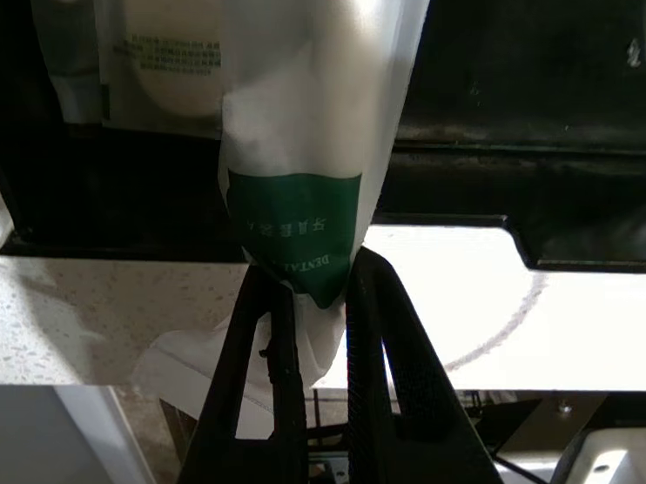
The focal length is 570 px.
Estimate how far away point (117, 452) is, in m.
0.876
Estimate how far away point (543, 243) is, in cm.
14.0
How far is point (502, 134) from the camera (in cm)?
16.1
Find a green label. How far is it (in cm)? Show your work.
Pixel: (292, 211)
Edges: (238, 231), (352, 242)
Apparent span = sqrt((352 - 238)^2 + (242 - 231)^2) = 115 px
True span ≈ 2.2 cm
Depth = focal length * true span / apparent span = 570 * 2.2 / 115 = 10.9 cm
